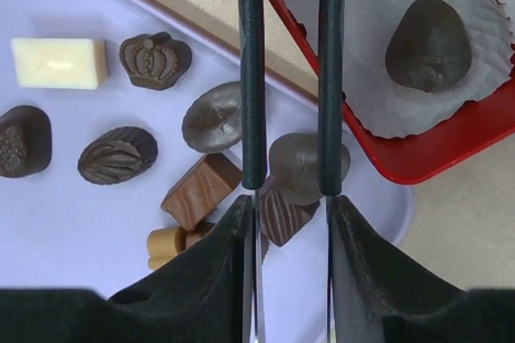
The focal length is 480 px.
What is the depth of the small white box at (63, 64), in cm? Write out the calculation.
True span ≈ 3.8 cm
Edge pixels: (15, 64), (105, 64)
Span in pixels = 105 − 15 = 90 px
Distance = focal length × true span / span in pixels = 480 × 3.8 / 90 = 20.3 cm
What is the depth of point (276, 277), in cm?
23.9
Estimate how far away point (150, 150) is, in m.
0.217
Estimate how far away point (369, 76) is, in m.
0.200
